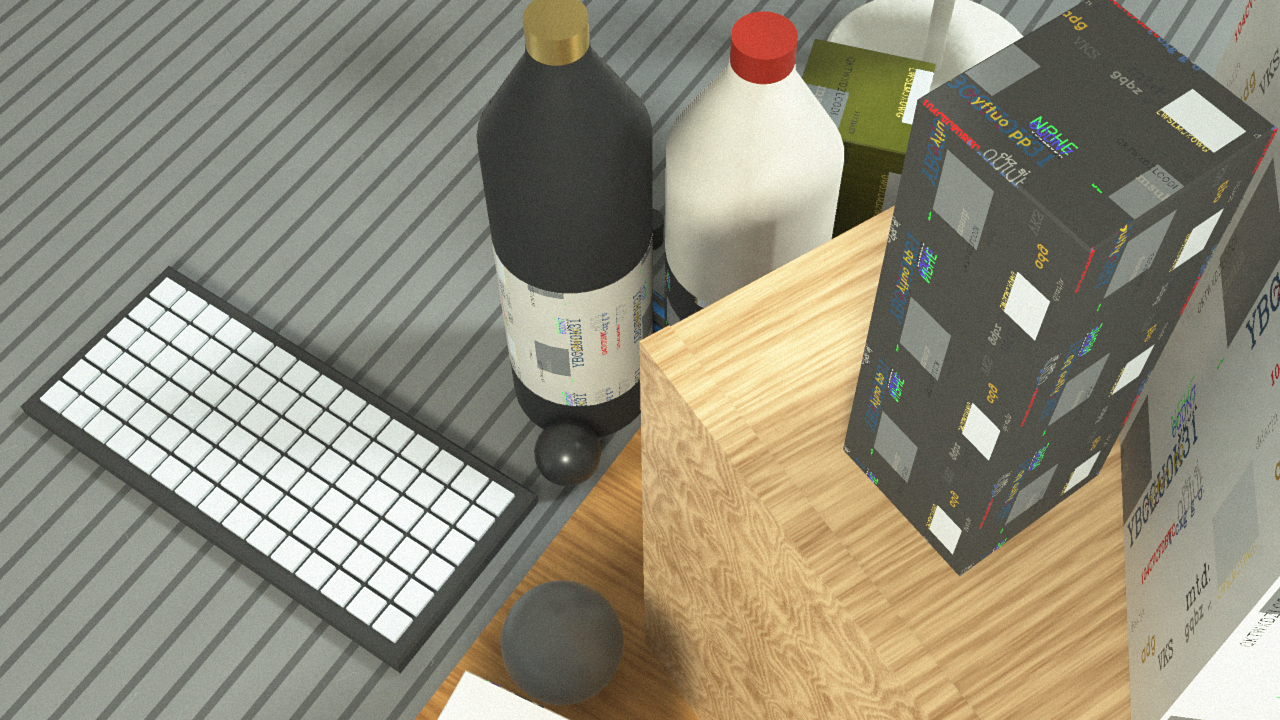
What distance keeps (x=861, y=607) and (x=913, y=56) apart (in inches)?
25.05

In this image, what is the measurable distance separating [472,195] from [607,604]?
343 mm

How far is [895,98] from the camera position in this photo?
0.823 metres

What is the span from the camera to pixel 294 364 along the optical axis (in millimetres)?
934

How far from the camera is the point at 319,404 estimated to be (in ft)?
3.011

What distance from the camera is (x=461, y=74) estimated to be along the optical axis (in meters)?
1.085

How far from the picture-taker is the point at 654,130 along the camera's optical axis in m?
1.054

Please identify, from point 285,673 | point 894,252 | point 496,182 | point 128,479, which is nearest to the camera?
point 894,252

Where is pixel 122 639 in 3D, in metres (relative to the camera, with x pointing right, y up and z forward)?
(-0.295, -0.159, 0.850)

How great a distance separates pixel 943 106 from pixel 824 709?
295 millimetres

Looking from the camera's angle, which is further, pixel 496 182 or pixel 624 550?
pixel 624 550

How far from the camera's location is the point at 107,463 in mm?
898

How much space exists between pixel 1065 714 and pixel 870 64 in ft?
1.439

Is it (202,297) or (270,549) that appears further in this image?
(202,297)

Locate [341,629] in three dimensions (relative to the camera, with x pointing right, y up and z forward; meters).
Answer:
(-0.169, -0.152, 0.842)

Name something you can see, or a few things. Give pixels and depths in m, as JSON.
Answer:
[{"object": "keyboard", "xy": [284, 464], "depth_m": 0.892}, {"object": "bottle", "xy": [570, 223], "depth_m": 0.738}]

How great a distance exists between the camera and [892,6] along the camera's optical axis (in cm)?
109.9

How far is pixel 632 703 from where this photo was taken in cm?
82.5
